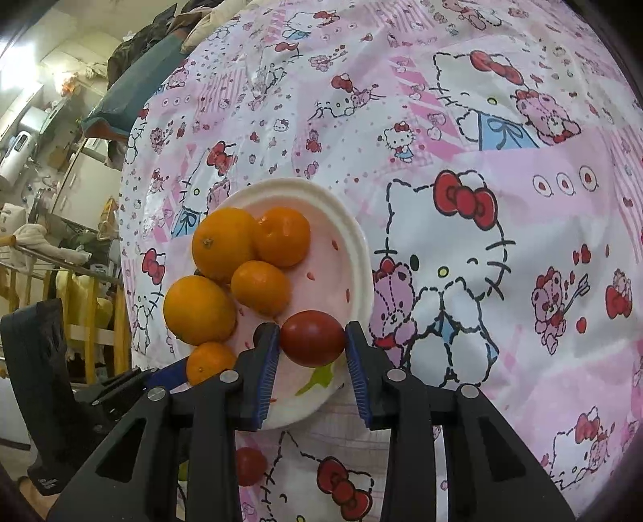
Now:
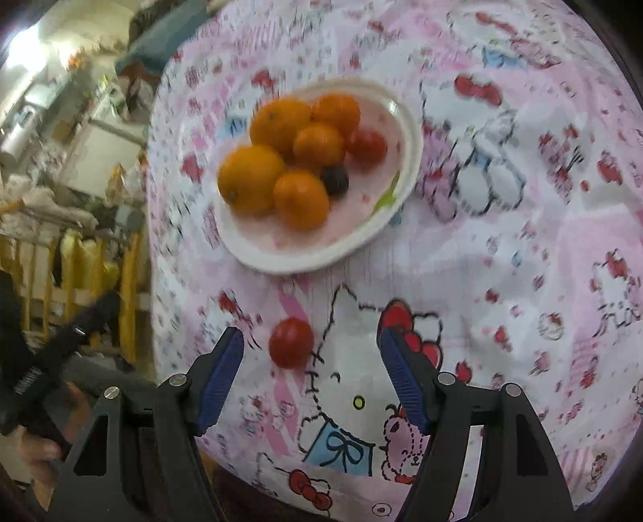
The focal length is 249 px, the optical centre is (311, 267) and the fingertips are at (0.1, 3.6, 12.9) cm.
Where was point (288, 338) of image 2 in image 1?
[245, 462]
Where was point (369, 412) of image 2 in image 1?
out of view
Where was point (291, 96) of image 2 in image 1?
[238, 200]
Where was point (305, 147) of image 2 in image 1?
[242, 289]
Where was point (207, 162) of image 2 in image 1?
[166, 259]
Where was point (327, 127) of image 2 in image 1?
[266, 264]
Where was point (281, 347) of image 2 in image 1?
[240, 466]
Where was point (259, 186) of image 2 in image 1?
[200, 331]
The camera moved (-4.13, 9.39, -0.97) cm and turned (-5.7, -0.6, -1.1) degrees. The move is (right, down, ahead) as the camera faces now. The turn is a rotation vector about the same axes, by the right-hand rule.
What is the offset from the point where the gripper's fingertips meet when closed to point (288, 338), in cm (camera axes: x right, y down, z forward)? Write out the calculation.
Same point in image 1: (245, 462)
Lens distortion: too large to triangulate
Depth by eye ≈ 17.0 cm
Right of the camera ≈ -1.6 cm
Down from the camera ≈ 5.0 cm
Offset = (right, down, depth) − fingertips = (-1.6, 5.0, 17.0) − (0.1, 3.6, 12.9) = (-1.7, 1.4, 4.1) cm
Between the fingers? no
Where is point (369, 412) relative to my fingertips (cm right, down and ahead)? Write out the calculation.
Same point in image 1: out of view, so can't triangulate
Depth by eye ≈ 13.7 cm
Right of the camera ≈ 3.7 cm
Down from the camera ≈ 9.3 cm
Offset = (right, down, depth) − fingertips = (3.7, 9.3, 13.7) − (0.1, 3.6, 12.9) = (3.6, 5.7, 0.8) cm
Between the fingers? no
